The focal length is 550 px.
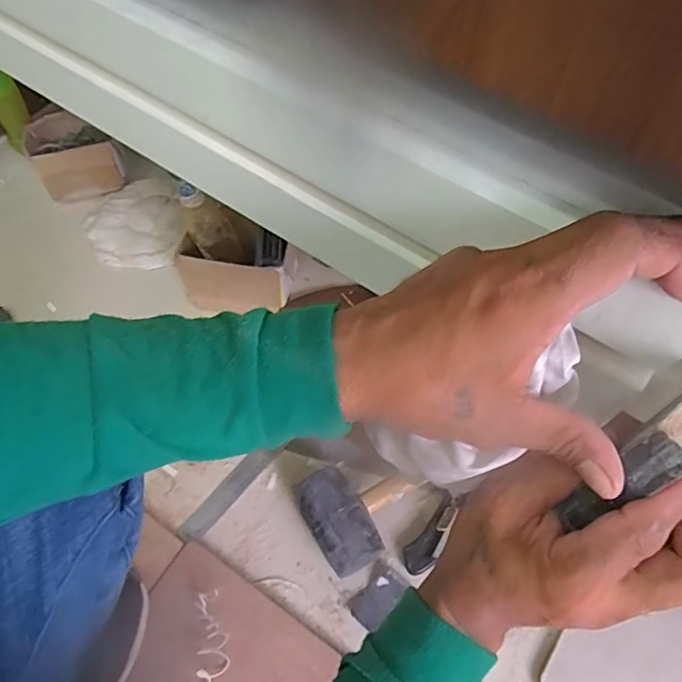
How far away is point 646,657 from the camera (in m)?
0.61

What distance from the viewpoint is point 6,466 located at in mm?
269

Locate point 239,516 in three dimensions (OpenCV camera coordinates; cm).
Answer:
(-12.6, 21.8, 68.8)

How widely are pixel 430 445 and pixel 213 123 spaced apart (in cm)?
23.8

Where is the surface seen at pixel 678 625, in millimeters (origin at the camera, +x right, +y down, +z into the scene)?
(374, 316, 612)

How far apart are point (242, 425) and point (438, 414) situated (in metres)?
0.09

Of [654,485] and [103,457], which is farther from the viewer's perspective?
[103,457]

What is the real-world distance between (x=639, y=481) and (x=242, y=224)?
0.69 metres

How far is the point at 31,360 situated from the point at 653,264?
0.916 feet

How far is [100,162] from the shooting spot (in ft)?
3.00

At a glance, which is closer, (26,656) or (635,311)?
(635,311)

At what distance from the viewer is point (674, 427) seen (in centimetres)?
22.7

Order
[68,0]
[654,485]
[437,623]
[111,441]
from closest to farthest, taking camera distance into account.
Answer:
[654,485] → [111,441] → [437,623] → [68,0]

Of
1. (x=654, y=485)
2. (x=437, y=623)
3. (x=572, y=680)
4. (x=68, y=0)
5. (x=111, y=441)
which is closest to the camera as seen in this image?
(x=654, y=485)

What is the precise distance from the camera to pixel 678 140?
18.5cm

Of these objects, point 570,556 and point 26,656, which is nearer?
point 570,556

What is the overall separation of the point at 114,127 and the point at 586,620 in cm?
47.1

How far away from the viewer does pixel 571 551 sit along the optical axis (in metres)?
0.27

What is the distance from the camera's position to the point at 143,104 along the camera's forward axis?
391 mm

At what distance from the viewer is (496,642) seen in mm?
320

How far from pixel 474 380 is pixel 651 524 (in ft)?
0.34

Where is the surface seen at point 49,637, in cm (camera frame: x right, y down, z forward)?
(-18.4, 18.7, 34.9)

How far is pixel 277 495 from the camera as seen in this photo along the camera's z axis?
69.9cm
